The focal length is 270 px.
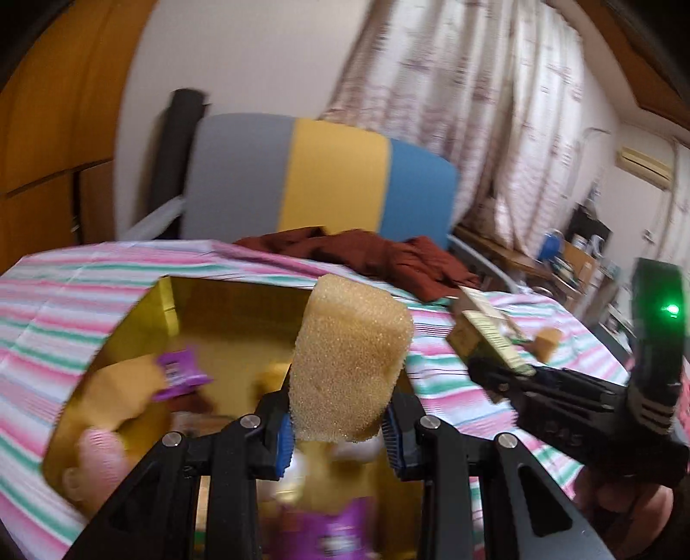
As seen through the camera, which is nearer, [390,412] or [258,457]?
[258,457]

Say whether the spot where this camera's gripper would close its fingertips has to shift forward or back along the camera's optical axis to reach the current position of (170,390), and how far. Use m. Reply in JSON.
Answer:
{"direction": "forward", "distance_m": 0.045}

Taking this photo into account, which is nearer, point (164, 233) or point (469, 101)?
point (164, 233)

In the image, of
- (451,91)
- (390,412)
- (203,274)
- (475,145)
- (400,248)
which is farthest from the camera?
(475,145)

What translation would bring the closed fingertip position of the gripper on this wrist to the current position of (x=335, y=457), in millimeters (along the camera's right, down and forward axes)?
(-3, 95, 60)

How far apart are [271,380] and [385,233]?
3.062 feet

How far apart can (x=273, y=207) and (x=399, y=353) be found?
2.979ft

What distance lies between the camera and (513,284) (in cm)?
81.4

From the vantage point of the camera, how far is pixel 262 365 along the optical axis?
26.1 centimetres

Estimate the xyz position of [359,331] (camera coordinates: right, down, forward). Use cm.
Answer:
(0.6, 1.0, 8.4)

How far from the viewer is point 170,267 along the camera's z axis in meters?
0.37

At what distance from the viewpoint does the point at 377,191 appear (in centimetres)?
95.7

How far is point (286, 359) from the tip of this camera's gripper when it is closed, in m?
0.16

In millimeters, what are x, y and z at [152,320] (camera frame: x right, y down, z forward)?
(-215, 23, 249)

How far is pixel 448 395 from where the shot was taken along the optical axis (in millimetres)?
275

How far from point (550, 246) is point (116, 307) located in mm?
2468

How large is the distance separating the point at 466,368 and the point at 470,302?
0.28 metres

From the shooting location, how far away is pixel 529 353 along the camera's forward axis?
406 millimetres

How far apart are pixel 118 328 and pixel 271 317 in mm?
183

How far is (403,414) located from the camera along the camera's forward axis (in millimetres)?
83

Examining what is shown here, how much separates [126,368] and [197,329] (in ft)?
0.47

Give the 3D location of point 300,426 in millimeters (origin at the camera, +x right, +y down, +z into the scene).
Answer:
(-15, 47, 91)

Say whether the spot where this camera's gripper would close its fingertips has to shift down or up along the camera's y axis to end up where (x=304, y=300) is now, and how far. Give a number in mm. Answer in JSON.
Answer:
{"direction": "up", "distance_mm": 34}

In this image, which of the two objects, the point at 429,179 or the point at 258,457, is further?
the point at 429,179

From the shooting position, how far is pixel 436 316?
428 mm

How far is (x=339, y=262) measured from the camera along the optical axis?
0.49 meters

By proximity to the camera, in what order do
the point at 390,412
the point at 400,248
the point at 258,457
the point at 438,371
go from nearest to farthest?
the point at 258,457 → the point at 390,412 → the point at 438,371 → the point at 400,248
